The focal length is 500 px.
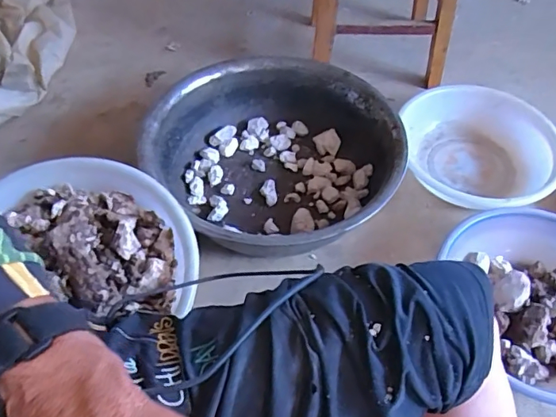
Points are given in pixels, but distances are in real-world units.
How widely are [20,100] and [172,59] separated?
0.342 meters

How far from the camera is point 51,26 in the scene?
1.219 m

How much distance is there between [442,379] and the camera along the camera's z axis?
36.4 centimetres

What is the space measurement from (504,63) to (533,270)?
25.80 inches

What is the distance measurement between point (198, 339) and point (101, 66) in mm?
1005

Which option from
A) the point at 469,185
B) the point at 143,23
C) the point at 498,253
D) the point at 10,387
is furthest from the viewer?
the point at 143,23

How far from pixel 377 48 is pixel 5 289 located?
3.648 ft

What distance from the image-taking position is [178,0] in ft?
4.540

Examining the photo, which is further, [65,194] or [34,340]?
[65,194]

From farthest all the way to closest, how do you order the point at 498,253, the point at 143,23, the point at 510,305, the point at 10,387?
the point at 143,23 → the point at 498,253 → the point at 510,305 → the point at 10,387

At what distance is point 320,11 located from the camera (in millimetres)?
1027

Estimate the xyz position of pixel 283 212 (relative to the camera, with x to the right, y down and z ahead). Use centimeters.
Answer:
(1.1, 0.8, 89.7)

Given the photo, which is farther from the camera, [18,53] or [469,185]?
[18,53]

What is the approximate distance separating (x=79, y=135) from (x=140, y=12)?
449 mm

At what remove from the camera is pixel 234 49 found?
1.200 metres

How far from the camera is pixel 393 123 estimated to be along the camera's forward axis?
877 mm

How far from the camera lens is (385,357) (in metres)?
0.348

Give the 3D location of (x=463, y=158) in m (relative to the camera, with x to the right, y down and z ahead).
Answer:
(0.377, -0.101, 0.989)

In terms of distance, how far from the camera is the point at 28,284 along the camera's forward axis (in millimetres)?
271

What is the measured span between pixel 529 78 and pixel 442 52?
294 mm

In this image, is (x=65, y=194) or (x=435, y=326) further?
(x=65, y=194)

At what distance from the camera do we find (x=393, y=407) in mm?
341

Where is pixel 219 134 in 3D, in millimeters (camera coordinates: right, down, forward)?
(-115, -146, 992)
